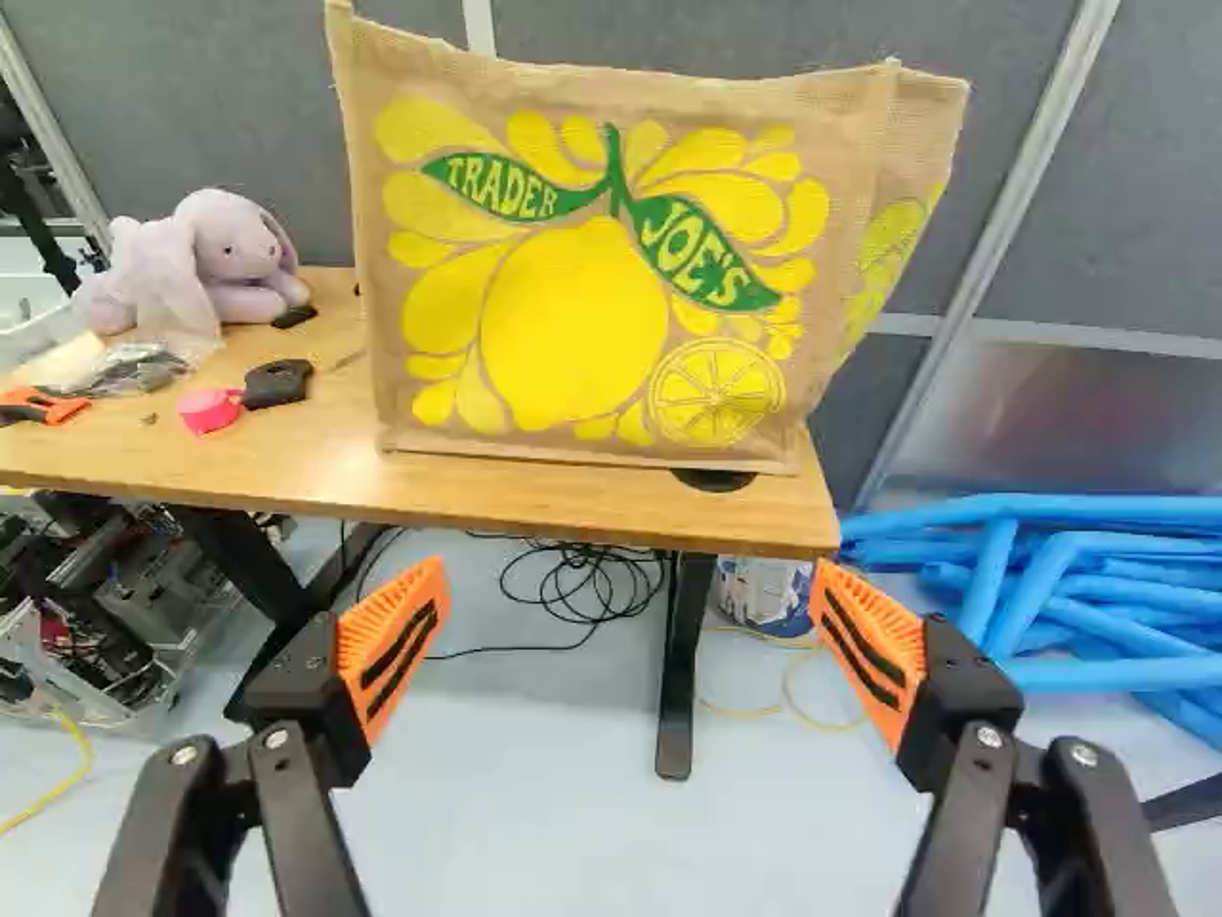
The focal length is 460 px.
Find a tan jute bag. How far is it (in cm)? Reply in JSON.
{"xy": [604, 287], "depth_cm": 41.0}
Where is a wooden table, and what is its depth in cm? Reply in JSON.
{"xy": [573, 501], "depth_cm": 43.1}
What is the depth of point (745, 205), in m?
0.367
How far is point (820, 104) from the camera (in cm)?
32.2
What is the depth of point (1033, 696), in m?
0.979
